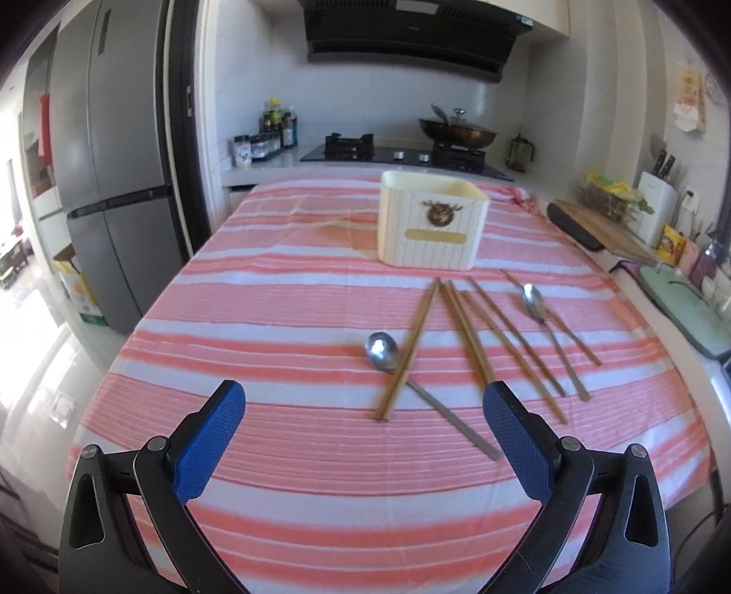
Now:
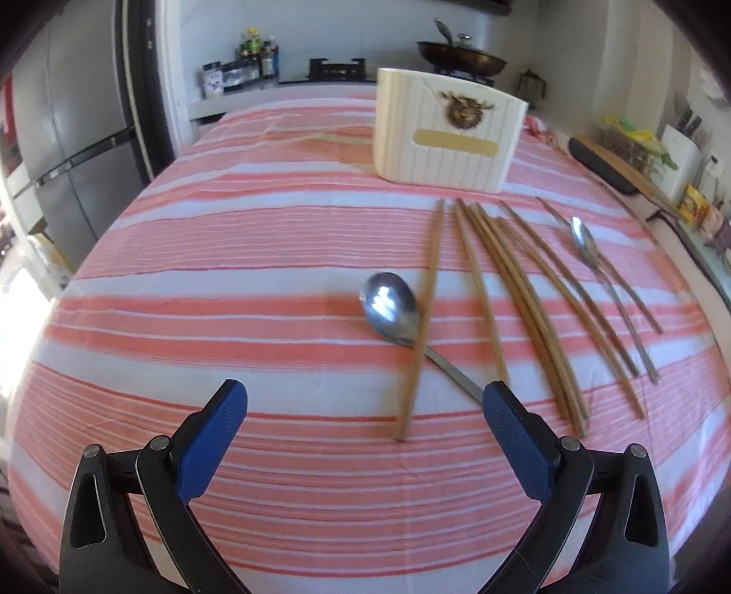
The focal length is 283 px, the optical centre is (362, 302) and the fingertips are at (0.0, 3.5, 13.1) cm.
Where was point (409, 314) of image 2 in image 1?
[394, 356]
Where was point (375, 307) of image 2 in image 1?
[373, 352]
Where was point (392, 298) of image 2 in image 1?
[384, 347]
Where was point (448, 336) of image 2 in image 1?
[420, 369]
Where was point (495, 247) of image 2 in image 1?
[458, 313]
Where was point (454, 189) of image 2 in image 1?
[434, 269]
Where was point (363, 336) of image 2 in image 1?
[366, 368]
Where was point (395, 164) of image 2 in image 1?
[392, 254]
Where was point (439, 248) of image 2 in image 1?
[419, 315]
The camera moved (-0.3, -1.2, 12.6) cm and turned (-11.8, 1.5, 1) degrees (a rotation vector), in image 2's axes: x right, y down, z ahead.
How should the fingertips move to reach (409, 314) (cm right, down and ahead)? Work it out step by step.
Same point in image 1: (394, 356)
Lens distortion: too large to triangulate
Depth by eye ~ 16.2 cm
Right of the camera = (x - centre x) * depth / focal length = (409 - 362) * 16.2 / 283 = 2.7 cm
Down from the camera = (y - centre y) * depth / focal length = (314 - 302) * 16.2 / 283 = 0.7 cm
From the fingertips = (right, down, depth) - fingertips = (2.7, 0.7, 16.2) - (0.0, 3.5, 13.1) = (2.7, -2.8, 3.1) cm
Would the fingertips close on that exact spot? no
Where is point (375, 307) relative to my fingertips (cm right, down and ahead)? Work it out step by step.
Same point in image 1: (373, 352)
Lens distortion: too large to triangulate
Depth by eye ~ 15.7 cm
Right of the camera = (x - centre x) * depth / focal length = (375 - 362) * 15.7 / 283 = 0.7 cm
Down from the camera = (y - centre y) * depth / focal length = (307 - 302) * 15.7 / 283 = 0.3 cm
From the fingertips = (right, down, depth) - fingertips = (0.7, 0.3, 15.7) - (0.0, 3.5, 13.1) = (0.7, -3.2, 2.6) cm
Would the fingertips close on that exact spot? no
